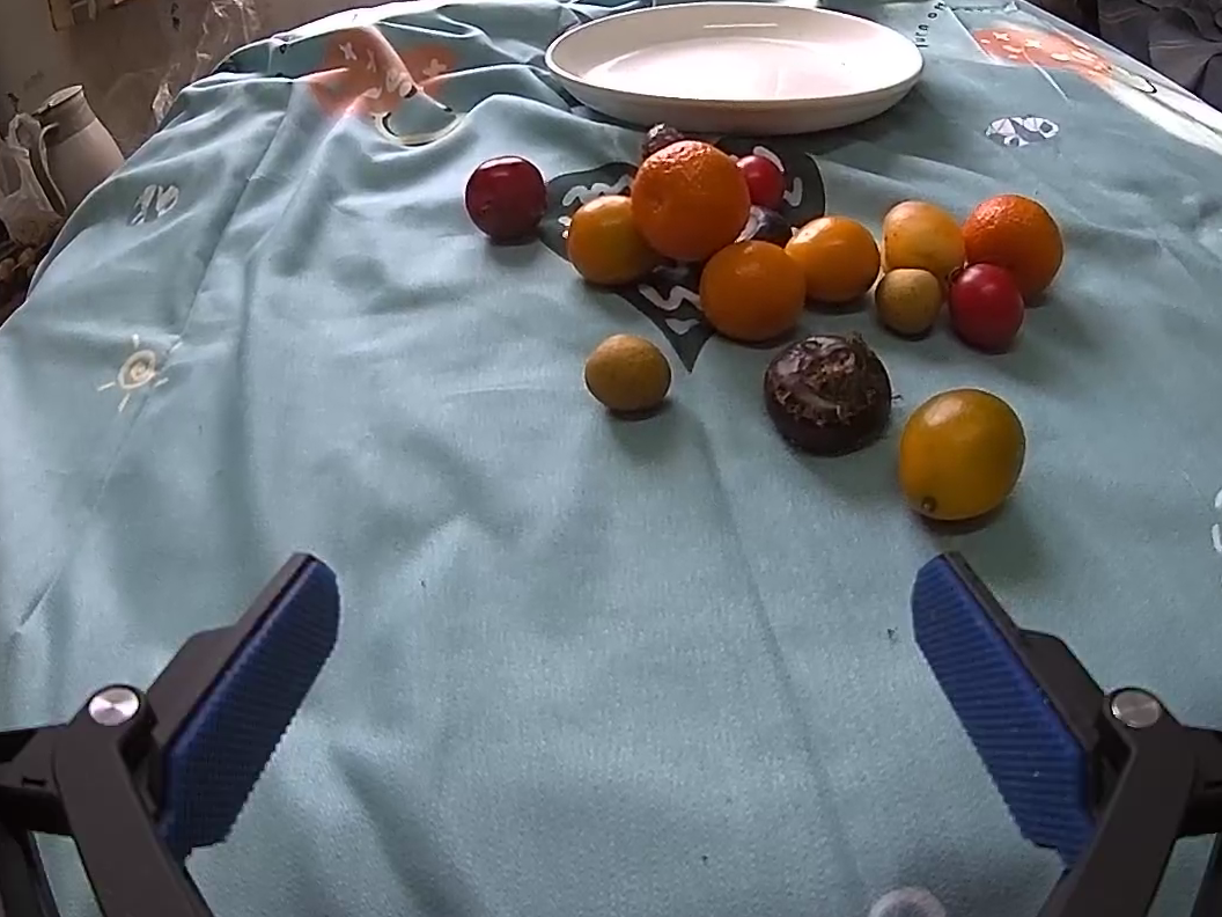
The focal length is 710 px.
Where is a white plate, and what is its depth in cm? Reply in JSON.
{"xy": [709, 66], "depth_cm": 49.0}
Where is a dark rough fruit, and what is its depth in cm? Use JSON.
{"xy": [825, 386], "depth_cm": 21.8}
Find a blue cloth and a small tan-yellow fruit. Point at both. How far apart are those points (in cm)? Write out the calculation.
Blue cloth: at (625, 814), depth ≈ 13.3 cm
Small tan-yellow fruit: at (625, 375), depth ≈ 23.5 cm
Offset across the image ≈ 9.4 cm
Depth offset = 23.5 - 13.3 = 10.2 cm
Distance = √(offset across the image² + depth offset²) = √(9.4² + 10.2²) = 13.9 cm
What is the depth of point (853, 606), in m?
0.176
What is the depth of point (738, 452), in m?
0.227
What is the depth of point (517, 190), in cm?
32.6
